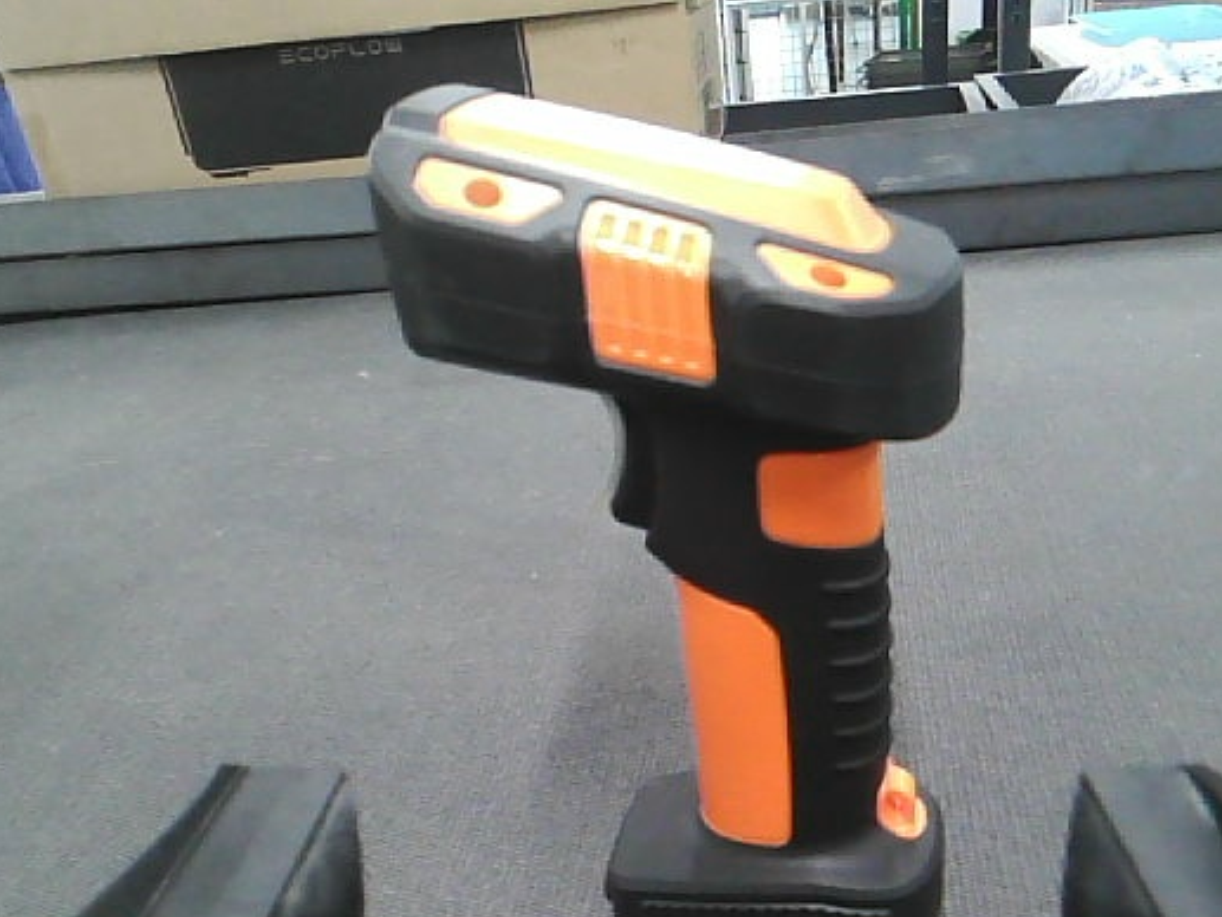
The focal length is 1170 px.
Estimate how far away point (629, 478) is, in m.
0.232
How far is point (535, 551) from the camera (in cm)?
45.6
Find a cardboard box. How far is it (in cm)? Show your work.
Position in the image: (275, 109)
Edges: (22, 116), (718, 74)
Size in the image = sqrt((718 - 22)^2 + (116 - 74)^2) = 697 px
Actual size: about 48.5 cm
Depth = focal length * actual size / size in the image = 1170 * 48.5 / 697 = 81.4 cm
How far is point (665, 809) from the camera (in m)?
0.280
